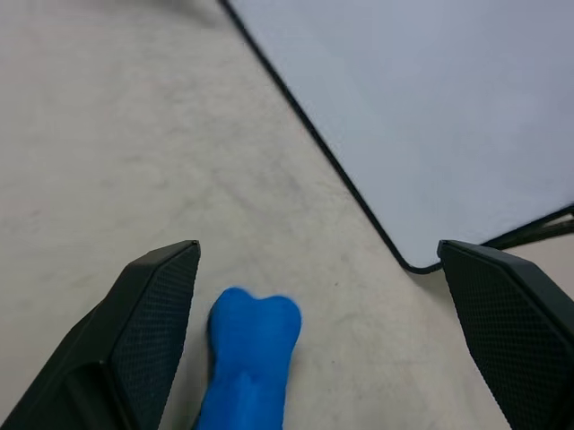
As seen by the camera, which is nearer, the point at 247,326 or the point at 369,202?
the point at 247,326

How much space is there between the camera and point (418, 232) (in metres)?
0.201

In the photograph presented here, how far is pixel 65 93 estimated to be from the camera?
150 mm

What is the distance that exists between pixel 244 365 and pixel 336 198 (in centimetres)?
13.0

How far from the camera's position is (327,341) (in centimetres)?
16.4

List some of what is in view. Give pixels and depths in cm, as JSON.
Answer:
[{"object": "eraser", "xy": [247, 363], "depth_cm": 11.5}]

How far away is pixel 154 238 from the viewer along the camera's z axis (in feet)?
0.463

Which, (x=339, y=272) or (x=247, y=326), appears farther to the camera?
(x=339, y=272)

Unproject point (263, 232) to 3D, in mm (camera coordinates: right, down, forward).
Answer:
(-9, 9, 175)

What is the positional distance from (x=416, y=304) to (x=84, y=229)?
185mm

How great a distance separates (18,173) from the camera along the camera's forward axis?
0.124m

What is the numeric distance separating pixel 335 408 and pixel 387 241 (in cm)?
10.6

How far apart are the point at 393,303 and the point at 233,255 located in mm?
103

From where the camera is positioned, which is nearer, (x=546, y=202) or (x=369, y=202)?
(x=546, y=202)

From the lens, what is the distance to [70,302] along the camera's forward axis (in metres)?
0.113

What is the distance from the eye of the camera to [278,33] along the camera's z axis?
21.6cm

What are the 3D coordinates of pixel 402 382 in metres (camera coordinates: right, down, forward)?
(0.060, 0.085, 0.177)

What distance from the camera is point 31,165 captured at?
128 millimetres
